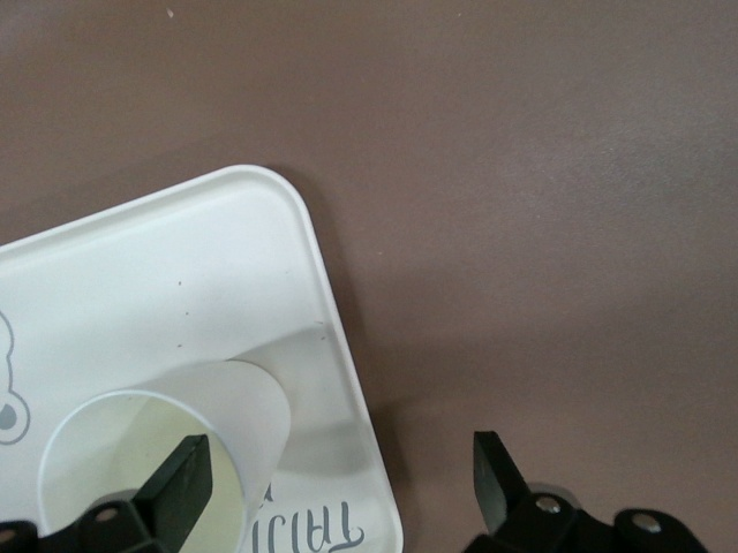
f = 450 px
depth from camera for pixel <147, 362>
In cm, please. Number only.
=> 23.7
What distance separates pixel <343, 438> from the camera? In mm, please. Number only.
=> 226
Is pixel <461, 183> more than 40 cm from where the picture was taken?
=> No
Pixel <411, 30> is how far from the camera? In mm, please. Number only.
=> 212
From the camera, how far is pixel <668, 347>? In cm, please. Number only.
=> 20.7
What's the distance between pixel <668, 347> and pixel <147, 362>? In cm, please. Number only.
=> 26.1
